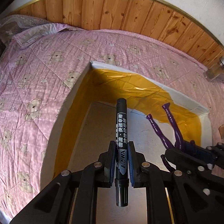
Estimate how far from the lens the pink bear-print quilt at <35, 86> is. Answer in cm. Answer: Around 24.0 centimetres.
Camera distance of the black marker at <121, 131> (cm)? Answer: Around 12.0 centimetres.
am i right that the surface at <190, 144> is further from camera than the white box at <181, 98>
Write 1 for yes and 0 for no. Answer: 0
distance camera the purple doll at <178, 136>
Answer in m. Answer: Around 0.114 metres.
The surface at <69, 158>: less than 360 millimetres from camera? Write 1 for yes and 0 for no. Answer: 1
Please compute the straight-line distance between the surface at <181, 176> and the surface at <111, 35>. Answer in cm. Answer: Around 49.9 centimetres.
